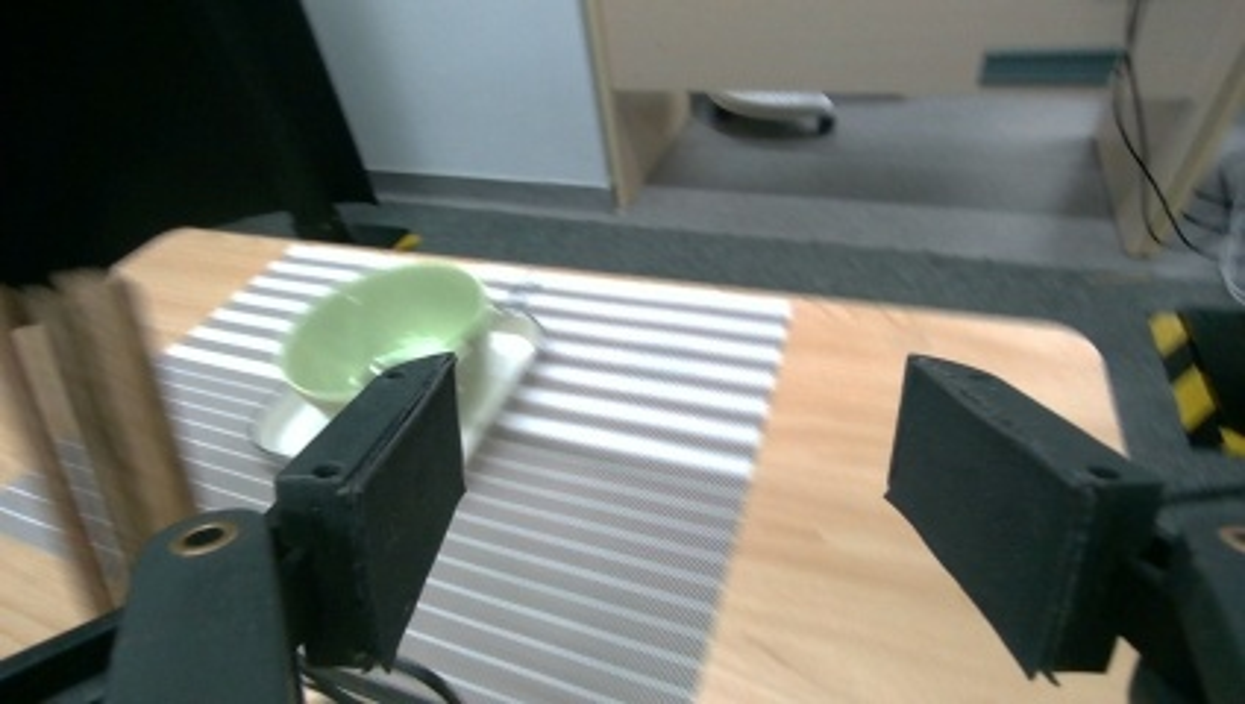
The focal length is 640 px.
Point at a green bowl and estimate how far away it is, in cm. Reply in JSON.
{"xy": [412, 312], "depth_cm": 41.7}
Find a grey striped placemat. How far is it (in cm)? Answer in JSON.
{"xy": [565, 617], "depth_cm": 29.3}
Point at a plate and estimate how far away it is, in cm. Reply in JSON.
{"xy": [292, 420], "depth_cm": 40.8}
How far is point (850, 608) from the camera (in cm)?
27.9
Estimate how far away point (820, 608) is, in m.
0.281
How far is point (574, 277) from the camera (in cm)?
48.6
